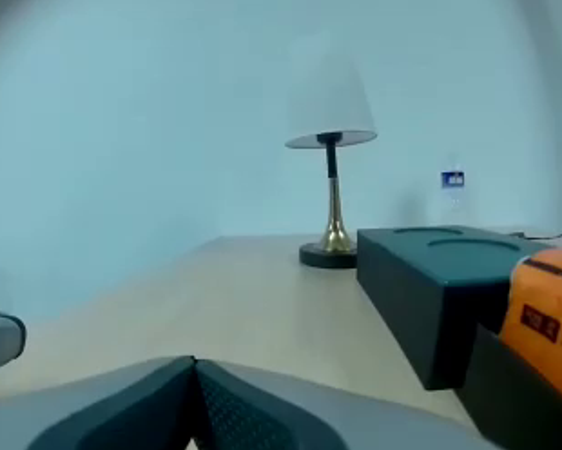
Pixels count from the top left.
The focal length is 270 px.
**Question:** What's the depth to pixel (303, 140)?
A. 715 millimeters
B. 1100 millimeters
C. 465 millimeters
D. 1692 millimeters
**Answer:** C

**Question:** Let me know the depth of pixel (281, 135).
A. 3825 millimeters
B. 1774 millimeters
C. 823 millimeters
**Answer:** C

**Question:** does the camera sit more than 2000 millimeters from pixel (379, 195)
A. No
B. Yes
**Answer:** A

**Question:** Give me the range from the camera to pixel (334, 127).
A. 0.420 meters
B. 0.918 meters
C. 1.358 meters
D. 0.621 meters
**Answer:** A

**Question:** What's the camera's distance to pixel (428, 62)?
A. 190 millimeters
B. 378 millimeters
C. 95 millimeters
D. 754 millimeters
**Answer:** D

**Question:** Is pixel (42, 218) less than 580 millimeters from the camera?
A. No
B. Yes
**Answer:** A

